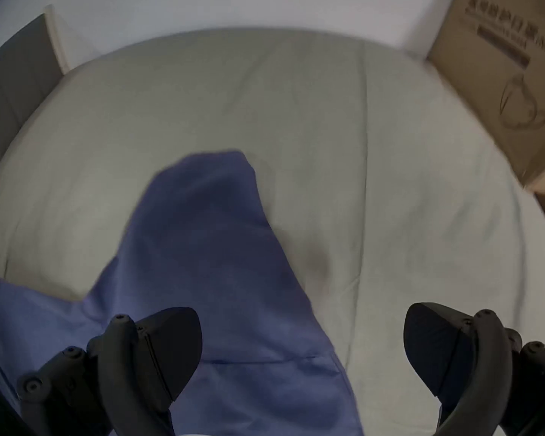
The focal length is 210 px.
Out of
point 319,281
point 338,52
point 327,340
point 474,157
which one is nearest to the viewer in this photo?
point 327,340

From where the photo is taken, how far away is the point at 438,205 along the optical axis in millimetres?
184

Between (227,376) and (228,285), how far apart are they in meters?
0.07

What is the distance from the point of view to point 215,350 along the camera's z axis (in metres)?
0.13

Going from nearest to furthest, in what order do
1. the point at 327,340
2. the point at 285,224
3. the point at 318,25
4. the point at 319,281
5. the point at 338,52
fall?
the point at 327,340 < the point at 319,281 < the point at 285,224 < the point at 338,52 < the point at 318,25

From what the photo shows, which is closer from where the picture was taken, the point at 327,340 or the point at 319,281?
the point at 327,340

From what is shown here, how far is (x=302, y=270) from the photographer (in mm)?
158

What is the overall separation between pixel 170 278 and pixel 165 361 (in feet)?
0.32

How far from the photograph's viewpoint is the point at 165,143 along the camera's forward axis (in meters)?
0.22

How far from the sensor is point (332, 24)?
1.516ft

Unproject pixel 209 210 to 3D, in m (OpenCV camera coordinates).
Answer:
(-0.054, -0.006, 0.177)

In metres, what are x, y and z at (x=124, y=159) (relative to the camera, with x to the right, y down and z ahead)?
(-0.174, -0.064, 0.207)

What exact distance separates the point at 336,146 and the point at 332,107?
0.243 feet

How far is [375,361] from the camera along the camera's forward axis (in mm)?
125

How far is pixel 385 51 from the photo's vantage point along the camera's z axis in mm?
392

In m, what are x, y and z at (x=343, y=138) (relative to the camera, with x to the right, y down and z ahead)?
(0.079, -0.090, 0.222)

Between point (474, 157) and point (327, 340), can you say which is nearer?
point (327, 340)

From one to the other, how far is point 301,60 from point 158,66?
0.28m

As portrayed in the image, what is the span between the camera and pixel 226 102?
9.75 inches

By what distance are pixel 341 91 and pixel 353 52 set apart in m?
0.21

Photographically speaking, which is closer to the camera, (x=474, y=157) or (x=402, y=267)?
(x=402, y=267)

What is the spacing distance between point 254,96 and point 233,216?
0.18 meters

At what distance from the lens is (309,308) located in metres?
0.14
